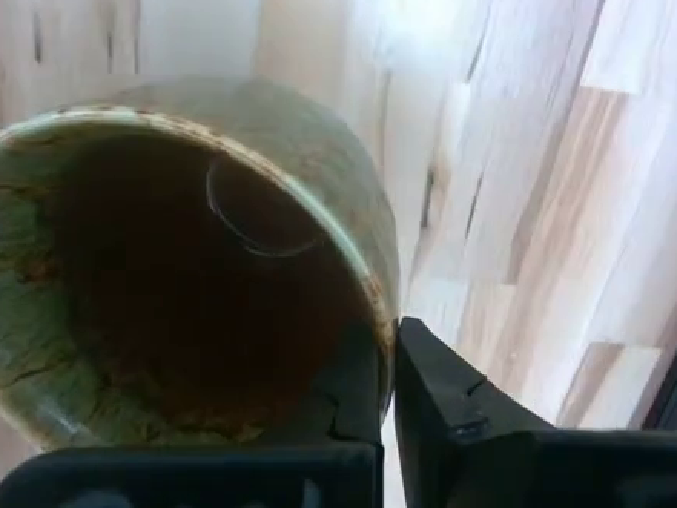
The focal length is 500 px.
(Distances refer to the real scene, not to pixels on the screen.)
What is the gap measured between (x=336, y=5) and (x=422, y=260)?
0.371 ft

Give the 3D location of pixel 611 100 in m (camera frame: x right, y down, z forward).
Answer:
(0.115, -0.065, 0.211)

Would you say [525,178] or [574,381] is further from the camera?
[574,381]

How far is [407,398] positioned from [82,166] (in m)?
0.11

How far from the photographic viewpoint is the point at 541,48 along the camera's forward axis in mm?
201

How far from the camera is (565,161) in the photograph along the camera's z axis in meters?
0.22

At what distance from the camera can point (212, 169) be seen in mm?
191

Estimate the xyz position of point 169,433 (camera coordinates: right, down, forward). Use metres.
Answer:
(-0.050, 0.053, 0.145)

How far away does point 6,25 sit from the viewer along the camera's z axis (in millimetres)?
181

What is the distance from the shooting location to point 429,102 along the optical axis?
0.20m

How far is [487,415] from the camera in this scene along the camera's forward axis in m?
0.07

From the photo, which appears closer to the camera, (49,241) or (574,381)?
(49,241)

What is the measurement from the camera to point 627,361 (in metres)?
0.26

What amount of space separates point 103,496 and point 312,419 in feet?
0.10

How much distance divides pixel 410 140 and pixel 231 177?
0.250ft

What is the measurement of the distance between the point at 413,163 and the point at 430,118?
0.064 feet

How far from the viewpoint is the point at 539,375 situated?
0.26 meters

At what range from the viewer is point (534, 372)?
25.9 centimetres

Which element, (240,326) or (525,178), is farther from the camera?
(525,178)

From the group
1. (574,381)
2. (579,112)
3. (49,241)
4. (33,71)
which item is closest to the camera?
(49,241)

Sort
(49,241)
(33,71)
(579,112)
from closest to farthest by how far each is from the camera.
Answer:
1. (49,241)
2. (33,71)
3. (579,112)

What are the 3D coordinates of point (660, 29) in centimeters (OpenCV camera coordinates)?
(13.0, -9.0, 20.3)

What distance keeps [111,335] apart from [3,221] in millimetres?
53
